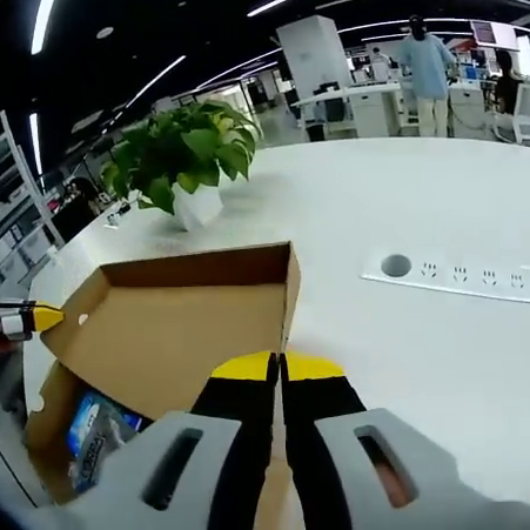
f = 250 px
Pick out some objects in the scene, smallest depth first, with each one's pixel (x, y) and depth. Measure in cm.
green potted plant: [175, 160]; 43.0 cm
white cabinet: [375, 115]; 229.0 cm
white office chair: [381, 73]; 339.1 cm

